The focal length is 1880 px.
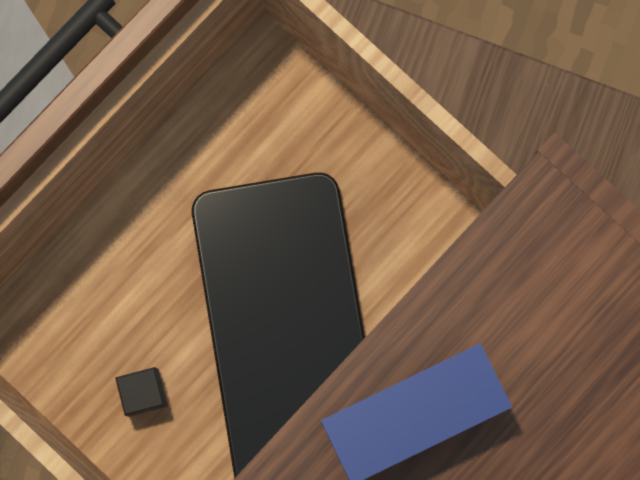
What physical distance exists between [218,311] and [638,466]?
0.24m

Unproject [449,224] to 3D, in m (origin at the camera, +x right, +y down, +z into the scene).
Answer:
(0.066, -0.008, 0.954)

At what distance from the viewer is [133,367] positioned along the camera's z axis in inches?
37.25

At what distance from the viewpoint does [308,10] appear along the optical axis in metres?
0.87

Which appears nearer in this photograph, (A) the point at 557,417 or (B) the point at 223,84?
(A) the point at 557,417

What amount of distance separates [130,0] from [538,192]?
1232mm

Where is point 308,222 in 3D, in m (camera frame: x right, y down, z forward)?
(-0.006, -0.009, 0.946)

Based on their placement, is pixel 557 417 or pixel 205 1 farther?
pixel 205 1

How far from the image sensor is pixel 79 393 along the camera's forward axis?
3.100 feet

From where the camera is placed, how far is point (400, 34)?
3.666 feet

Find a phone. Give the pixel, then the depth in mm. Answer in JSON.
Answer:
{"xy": [275, 299], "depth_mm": 942}

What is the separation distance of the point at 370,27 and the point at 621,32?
3.033 ft

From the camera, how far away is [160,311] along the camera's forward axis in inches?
37.38

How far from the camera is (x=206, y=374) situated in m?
0.95

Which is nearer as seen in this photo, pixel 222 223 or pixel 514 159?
pixel 222 223

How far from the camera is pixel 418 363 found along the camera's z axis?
2.673 ft

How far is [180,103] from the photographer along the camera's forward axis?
96.2 cm

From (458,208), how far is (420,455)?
0.602 feet
